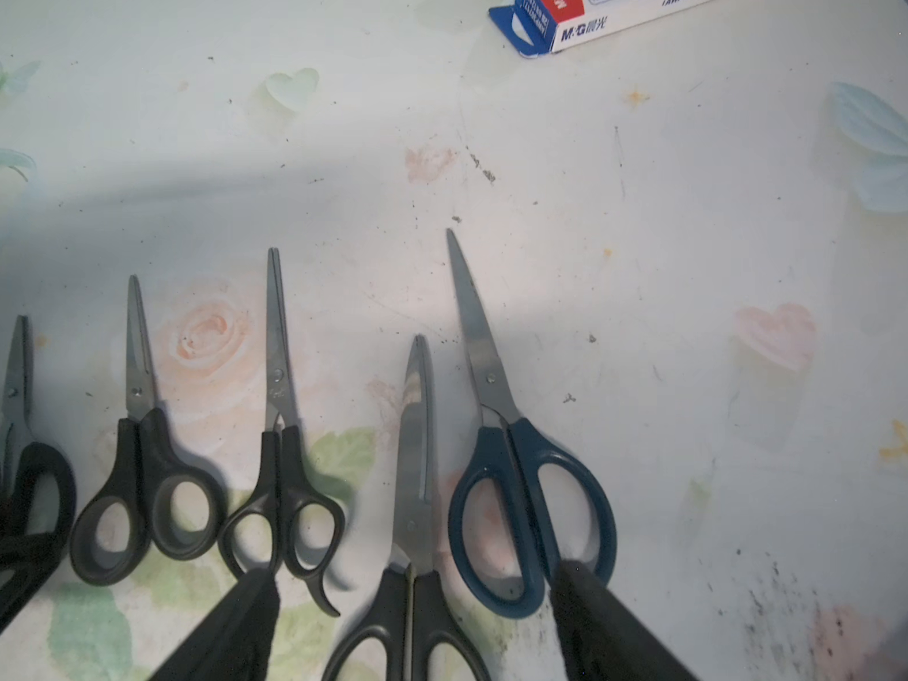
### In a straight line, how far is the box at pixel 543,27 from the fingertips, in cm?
about 30 cm

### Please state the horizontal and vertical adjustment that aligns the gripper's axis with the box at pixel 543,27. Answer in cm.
right 9 cm, up 15 cm

